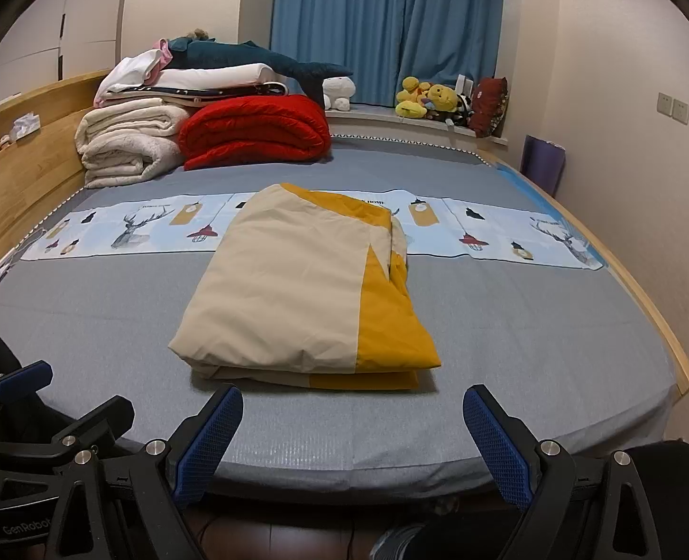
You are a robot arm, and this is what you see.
Give a pixel on a grey bed, and its distance along the optical axis in cm. Answer in JSON.
=> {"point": [516, 322], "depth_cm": 42.1}
which is nearer, the printed runner at 126,228 or pixel 408,143
Answer in JSON.
=> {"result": "printed runner at 126,228"}
Which is at a greater distance from the camera, pixel 381,467 or pixel 553,111? Answer in JSON.
=> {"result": "pixel 553,111"}
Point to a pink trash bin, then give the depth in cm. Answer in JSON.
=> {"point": null, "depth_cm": null}
